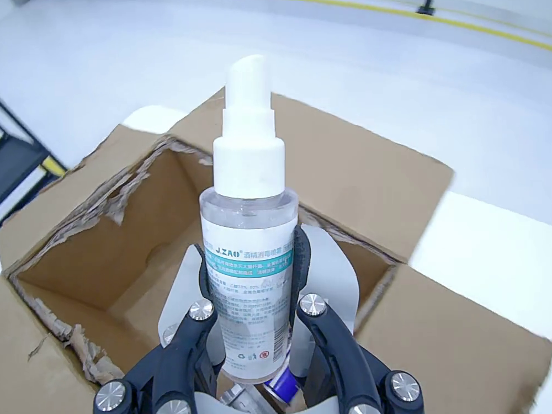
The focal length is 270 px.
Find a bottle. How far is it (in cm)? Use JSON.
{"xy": [249, 217], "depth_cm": 9.4}
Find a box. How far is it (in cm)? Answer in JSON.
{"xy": [106, 266], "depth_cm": 35.0}
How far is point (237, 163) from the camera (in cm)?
9.3
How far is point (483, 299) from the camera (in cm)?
35.7
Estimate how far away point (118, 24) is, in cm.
230.4
